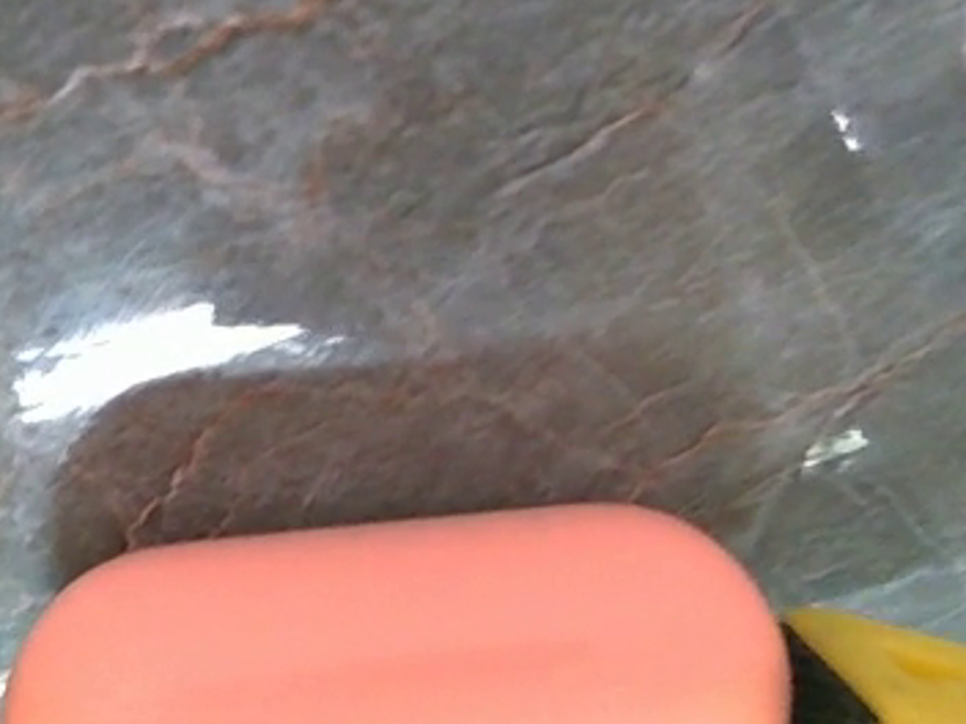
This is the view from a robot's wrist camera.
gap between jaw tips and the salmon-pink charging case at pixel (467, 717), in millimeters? Around 22 mm
